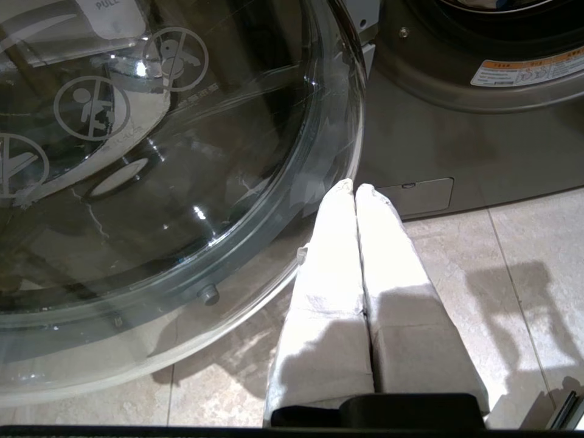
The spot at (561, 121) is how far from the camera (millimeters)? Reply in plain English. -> The estimated depth of the spot at (561, 121) from the camera is 587 millimeters.
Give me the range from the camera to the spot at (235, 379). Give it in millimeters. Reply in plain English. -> From where the picture was taken, the spot at (235, 379) is about 737 millimeters away.
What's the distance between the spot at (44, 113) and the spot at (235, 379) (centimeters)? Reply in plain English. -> The distance separating the spot at (44, 113) and the spot at (235, 379) is roughly 57.6 centimeters.
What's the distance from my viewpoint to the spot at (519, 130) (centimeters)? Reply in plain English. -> Relative to the camera, the spot at (519, 130) sits at a depth of 59.3 centimeters.
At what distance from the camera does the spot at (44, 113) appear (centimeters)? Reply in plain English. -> Measured from the camera, the spot at (44, 113) is 30.6 centimeters away.
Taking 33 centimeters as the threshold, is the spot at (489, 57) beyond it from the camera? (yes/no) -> yes
